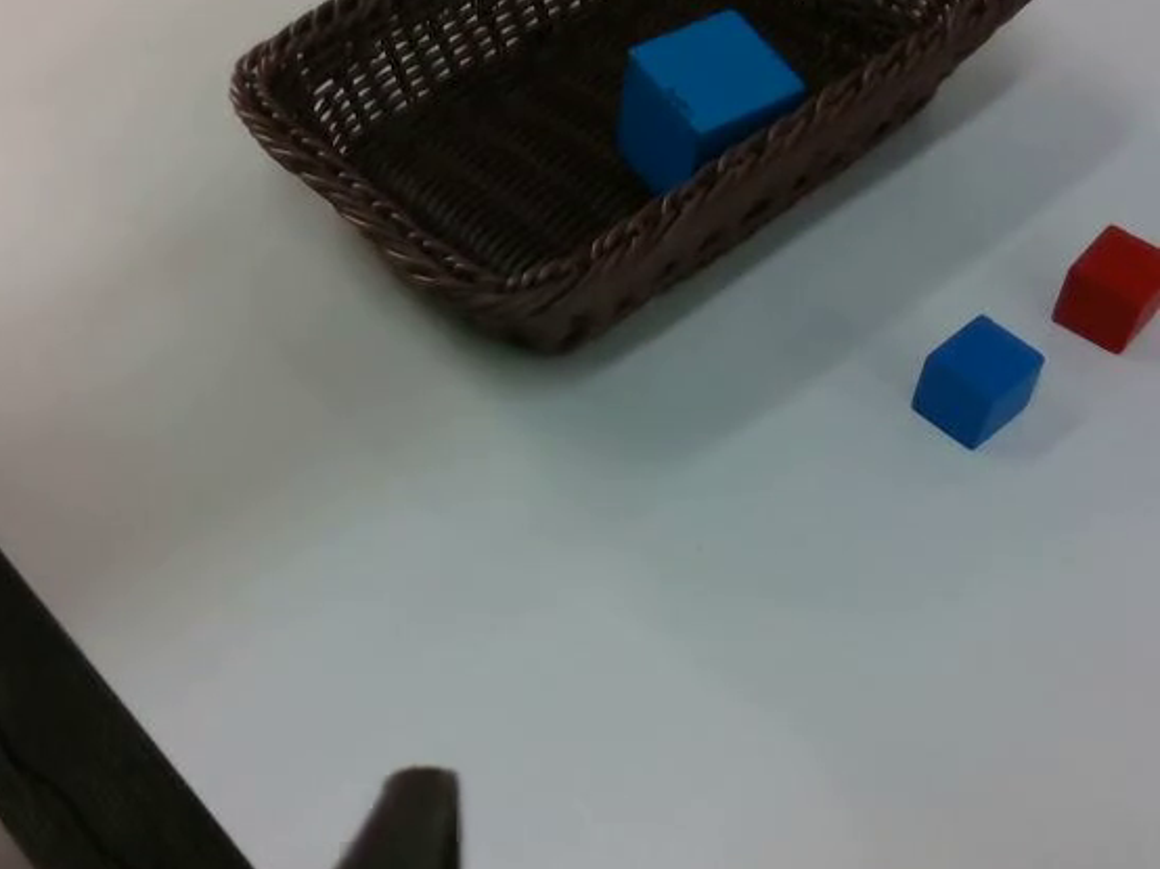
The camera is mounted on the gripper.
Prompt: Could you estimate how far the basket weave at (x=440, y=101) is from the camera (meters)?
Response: 0.585 meters

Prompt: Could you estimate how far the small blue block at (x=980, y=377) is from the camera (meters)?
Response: 0.452 meters

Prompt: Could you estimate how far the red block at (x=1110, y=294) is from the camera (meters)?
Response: 0.471 meters

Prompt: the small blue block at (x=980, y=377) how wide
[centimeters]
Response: 3.9 centimeters

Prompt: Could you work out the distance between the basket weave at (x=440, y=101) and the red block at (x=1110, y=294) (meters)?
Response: 0.294 meters

